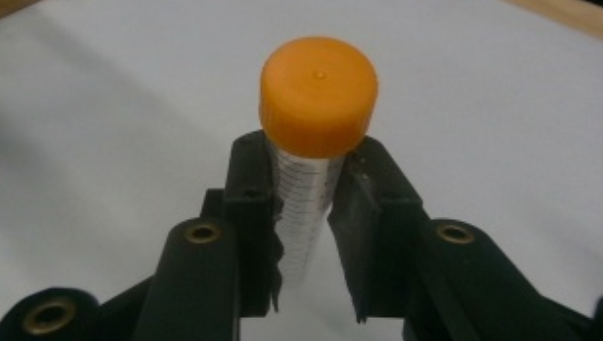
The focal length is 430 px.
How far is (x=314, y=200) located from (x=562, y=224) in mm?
236

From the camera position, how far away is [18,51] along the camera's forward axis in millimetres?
307

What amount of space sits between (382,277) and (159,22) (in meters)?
0.330

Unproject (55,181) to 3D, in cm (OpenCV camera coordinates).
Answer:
(-14.9, 0.7, 24.6)

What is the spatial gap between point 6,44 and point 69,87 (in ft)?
0.258

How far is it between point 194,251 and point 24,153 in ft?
0.814

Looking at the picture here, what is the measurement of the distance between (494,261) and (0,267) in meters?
0.238

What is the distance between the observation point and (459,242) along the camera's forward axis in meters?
0.073

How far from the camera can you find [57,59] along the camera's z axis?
0.307 meters

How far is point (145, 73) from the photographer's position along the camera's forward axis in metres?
0.308

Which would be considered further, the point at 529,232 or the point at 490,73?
the point at 490,73

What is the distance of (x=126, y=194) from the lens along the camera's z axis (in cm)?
24.6

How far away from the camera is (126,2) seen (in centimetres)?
35.8

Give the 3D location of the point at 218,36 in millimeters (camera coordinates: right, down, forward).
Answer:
(-69, -111, 341)

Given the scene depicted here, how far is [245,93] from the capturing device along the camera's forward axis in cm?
30.6

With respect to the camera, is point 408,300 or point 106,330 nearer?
point 106,330

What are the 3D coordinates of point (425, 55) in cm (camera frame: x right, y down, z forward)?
(10.0, -9.3, 35.1)

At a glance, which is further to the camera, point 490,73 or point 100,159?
point 490,73

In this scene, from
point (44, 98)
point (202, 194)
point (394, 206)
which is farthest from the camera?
point (44, 98)

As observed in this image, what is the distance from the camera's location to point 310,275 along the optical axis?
23.1 cm

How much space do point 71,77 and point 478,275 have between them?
316 millimetres

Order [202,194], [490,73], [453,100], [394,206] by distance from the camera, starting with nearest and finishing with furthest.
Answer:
[394,206]
[202,194]
[453,100]
[490,73]

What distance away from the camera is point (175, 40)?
13.11 inches
